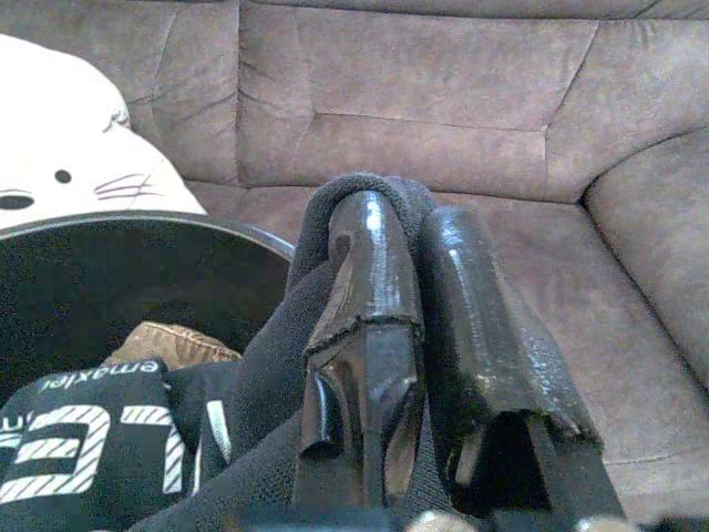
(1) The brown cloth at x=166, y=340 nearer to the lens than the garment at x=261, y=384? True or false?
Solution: False
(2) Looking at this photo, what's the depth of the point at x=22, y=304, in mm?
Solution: 293 millimetres
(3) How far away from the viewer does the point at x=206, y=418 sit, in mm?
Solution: 197 millimetres
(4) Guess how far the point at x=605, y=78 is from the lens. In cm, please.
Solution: 76.0 centimetres
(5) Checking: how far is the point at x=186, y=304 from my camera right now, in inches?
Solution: 13.0 inches
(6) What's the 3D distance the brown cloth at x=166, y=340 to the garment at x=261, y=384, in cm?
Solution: 23.4 centimetres
